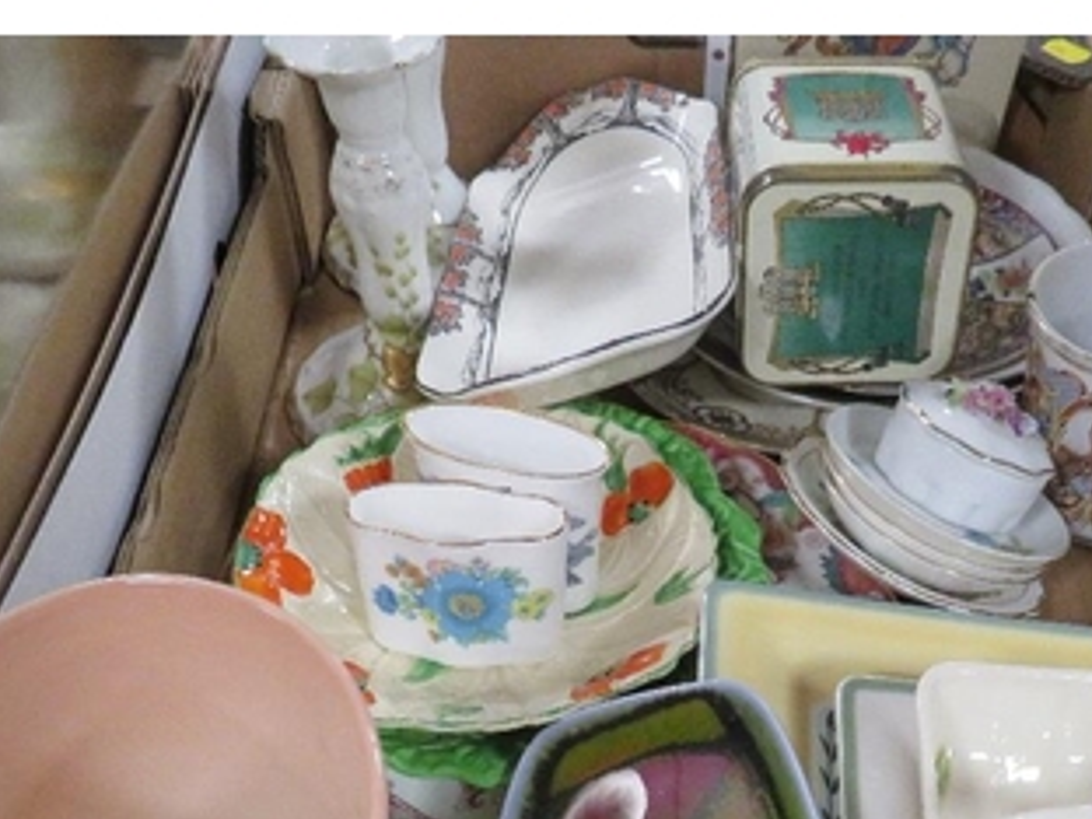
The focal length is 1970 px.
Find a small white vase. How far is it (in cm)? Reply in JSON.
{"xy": [379, 211], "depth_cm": 71.2}
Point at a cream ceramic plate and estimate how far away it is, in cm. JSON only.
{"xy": [915, 645], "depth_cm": 66.8}
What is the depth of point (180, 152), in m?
0.70
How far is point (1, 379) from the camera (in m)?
0.59
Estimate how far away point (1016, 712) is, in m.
0.63
